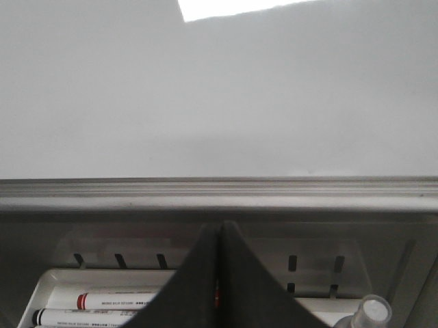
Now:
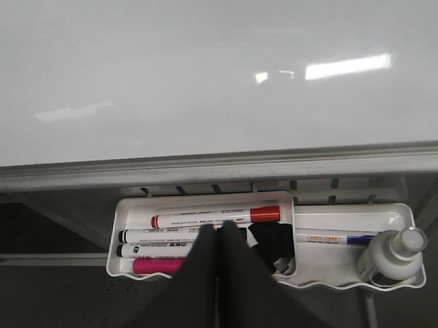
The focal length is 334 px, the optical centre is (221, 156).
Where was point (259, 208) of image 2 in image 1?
hidden
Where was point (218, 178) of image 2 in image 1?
[158, 205]
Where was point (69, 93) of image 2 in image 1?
[16, 105]
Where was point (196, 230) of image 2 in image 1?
[129, 314]
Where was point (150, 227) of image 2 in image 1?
[74, 308]
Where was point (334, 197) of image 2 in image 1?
[293, 285]
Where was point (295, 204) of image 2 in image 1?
hidden
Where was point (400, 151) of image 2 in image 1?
[350, 185]
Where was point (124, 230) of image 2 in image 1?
[42, 309]
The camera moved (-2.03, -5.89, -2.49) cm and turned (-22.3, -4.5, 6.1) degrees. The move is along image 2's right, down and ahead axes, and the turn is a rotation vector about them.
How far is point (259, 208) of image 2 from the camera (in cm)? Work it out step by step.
Match in image 1: hidden, so can't triangulate
Depth ≈ 35.7 cm
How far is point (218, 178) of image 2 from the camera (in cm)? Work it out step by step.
Match in image 1: (158, 205)
Lens distortion: small
With the camera's turn undone = (158, 205) rotated by (22.3, 4.5, -6.1) degrees = (183, 79)
Shift in y = 79 − 178 = -99 px
Pixels from centre = 79 − 156 = -77 px
Depth = (focal length × move down − pixels from centre × move ahead) ÷ shift = (334 × (-5.89) − (-77) × (-2.49)) ÷ (-99) = (-1967.26 − 191.73) ÷ (-99) = -2158.99 ÷ (-99) = 21.8 cm
